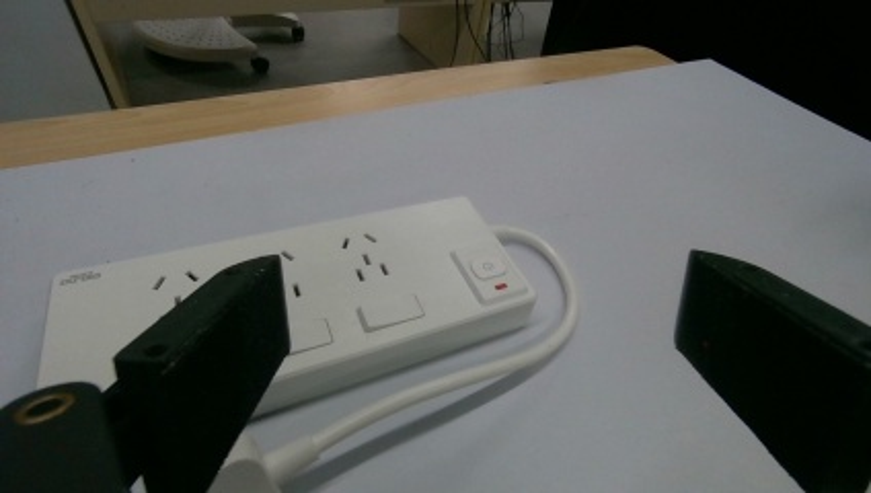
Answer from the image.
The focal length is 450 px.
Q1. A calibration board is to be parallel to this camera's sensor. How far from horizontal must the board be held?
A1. 46°

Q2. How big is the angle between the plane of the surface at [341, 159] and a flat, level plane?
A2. 0°

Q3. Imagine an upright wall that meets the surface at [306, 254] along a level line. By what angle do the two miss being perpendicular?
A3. 1°

